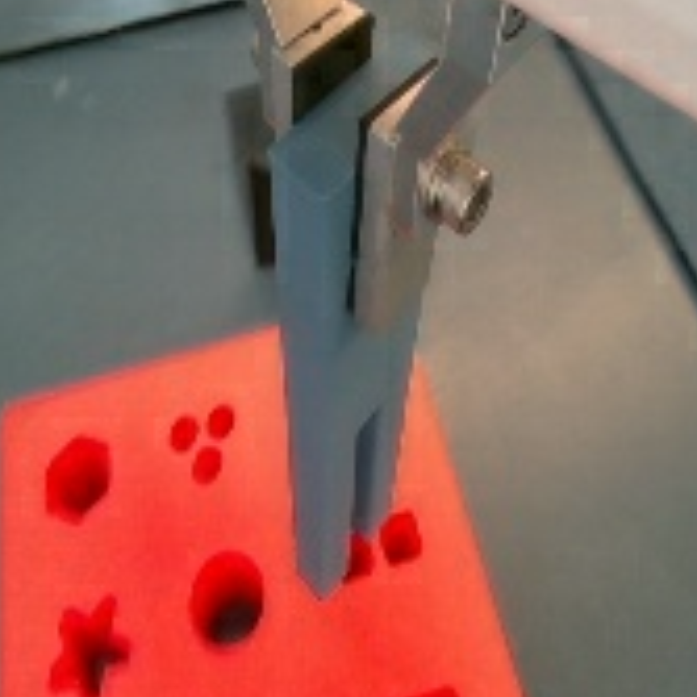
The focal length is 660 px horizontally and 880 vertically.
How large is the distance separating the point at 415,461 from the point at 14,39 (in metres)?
0.452

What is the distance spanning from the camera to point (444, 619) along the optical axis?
0.987 ft

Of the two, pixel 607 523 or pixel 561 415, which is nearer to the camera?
pixel 607 523

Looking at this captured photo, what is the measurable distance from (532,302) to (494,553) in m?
0.140

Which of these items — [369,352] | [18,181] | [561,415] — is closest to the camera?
[369,352]

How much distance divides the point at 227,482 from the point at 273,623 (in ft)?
0.199

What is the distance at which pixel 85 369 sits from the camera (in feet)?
1.355

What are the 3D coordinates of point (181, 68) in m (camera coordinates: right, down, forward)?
(-0.140, -0.175, 0.546)

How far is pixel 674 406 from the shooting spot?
0.414 m

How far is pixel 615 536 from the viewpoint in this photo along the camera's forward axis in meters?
0.375

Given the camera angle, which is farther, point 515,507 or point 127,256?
point 127,256

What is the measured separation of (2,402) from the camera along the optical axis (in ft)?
1.313

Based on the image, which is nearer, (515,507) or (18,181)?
(515,507)

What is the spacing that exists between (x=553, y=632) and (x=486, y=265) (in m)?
0.193

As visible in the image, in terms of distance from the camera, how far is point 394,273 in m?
0.134

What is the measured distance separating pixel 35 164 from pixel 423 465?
1.163 ft

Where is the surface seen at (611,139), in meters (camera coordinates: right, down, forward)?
(0.201, -0.120, 0.519)

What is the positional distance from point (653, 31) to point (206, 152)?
1.522ft

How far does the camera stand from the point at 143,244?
461 mm

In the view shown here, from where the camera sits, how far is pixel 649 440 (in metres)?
0.403

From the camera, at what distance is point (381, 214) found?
0.124 m

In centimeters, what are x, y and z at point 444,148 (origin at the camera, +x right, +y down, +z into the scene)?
(1.6, -2.6, 11.6)

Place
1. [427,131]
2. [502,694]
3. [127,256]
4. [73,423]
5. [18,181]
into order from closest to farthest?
[427,131] → [502,694] → [73,423] → [127,256] → [18,181]
